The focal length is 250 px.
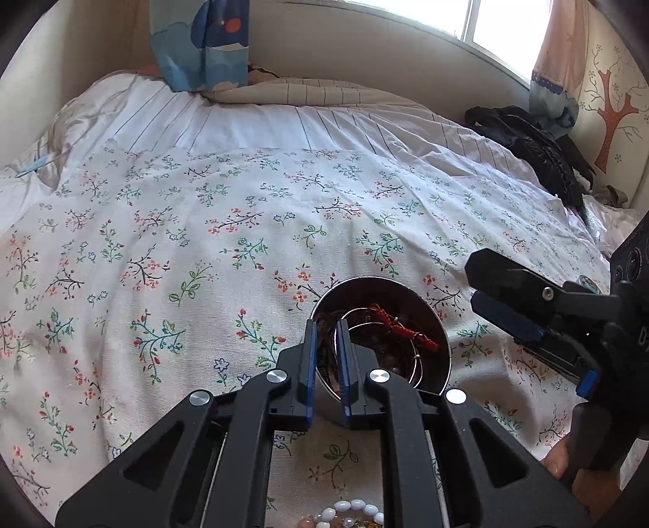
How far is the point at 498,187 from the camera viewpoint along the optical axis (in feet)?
1.457

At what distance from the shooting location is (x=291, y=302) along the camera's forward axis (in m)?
0.195

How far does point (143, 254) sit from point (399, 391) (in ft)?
0.772

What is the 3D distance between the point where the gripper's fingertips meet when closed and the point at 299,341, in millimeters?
54

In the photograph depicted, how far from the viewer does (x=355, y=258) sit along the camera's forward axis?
0.233m

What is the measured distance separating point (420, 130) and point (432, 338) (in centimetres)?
63.5

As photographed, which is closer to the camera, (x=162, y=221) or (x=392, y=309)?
(x=392, y=309)

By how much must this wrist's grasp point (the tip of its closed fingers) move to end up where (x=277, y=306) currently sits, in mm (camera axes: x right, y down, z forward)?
(-35, -2, 60)

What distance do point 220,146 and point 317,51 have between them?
62.8 cm

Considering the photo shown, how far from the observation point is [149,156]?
0.348 meters

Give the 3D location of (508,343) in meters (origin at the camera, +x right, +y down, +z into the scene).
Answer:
(0.162, 0.068, 0.164)

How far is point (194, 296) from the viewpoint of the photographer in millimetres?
175

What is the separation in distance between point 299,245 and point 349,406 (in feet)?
0.590

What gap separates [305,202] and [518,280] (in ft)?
0.819

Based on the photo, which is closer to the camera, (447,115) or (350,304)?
(350,304)

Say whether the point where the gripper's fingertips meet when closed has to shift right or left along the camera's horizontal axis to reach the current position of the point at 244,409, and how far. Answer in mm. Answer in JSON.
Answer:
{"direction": "left", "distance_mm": 23}

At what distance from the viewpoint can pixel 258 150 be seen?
400 millimetres

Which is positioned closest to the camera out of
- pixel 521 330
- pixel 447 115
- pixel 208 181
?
pixel 521 330

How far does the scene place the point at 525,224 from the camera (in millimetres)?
370

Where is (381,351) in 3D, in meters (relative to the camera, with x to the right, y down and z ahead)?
(0.043, 0.064, 0.174)

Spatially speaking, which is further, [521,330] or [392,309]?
[392,309]

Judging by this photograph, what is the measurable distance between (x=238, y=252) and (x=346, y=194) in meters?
0.164

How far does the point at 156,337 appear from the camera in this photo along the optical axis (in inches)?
5.72

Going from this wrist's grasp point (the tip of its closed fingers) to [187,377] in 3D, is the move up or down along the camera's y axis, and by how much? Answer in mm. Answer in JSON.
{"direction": "down", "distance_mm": 38}

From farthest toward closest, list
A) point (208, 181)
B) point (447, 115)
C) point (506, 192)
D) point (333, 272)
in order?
point (447, 115) → point (506, 192) → point (208, 181) → point (333, 272)

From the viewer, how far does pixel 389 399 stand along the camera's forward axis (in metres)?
0.068

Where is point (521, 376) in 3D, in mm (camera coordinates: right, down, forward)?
(175, 98, 151)
